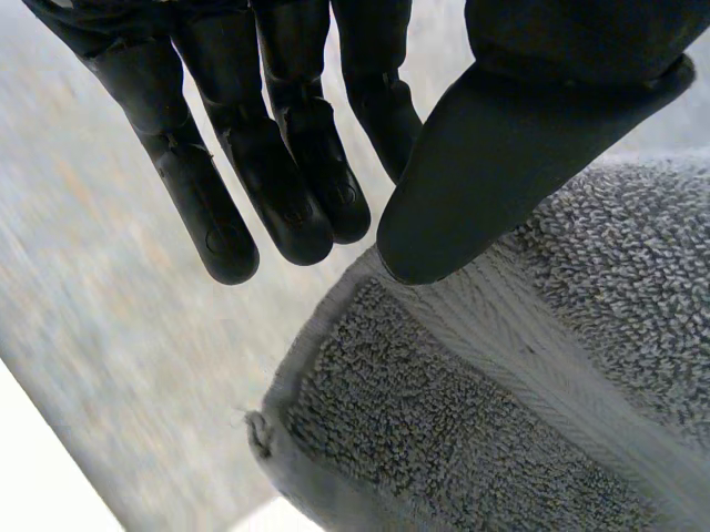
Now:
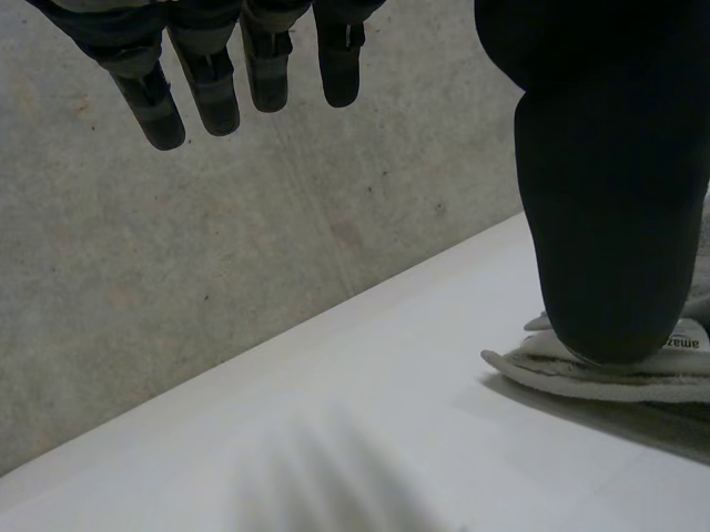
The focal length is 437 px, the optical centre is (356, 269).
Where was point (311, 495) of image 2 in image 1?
out of view
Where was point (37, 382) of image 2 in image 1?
[199, 487]
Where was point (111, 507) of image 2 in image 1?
out of view
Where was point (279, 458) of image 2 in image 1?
out of view
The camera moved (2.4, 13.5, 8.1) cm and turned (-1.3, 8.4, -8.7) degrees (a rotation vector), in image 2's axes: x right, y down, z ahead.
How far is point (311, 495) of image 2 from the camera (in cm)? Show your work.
Match in image 1: out of view, so can't triangulate
Depth ≈ 27.2 cm
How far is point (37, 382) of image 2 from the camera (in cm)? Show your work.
Match in image 1: (199, 487)
Lens distortion: small
Without the rotation = (199, 487) rotated by (1.3, -8.4, 8.7) degrees = (91, 457)
Disparity in y = 457 - 382 = 75 px
Pixels from centre = 457 - 269 = 188 px
Depth = (focal length × move down - pixels from centre × move ahead) / disparity = (437 × 13.5 - 188 × 8.1) / 75 = (5899.5 - 1522.8) / 75 = 4376.7 / 75 = 58.4 cm
